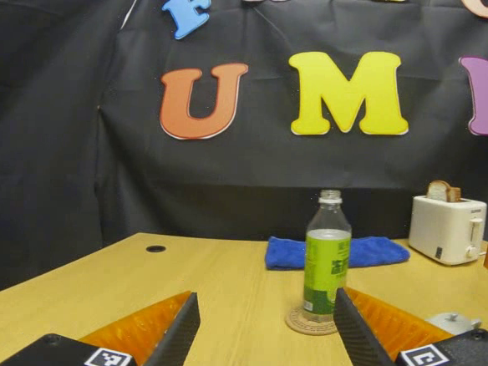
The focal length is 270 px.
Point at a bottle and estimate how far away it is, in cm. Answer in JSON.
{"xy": [328, 233], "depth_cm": 31.5}
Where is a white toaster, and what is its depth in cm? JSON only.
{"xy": [448, 223], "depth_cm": 47.2}
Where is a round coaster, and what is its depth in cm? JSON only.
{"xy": [299, 323], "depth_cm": 31.0}
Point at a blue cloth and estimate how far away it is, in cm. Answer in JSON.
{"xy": [373, 250], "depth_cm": 57.2}
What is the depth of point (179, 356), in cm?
9.6
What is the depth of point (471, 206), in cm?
44.5
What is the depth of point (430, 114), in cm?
65.8
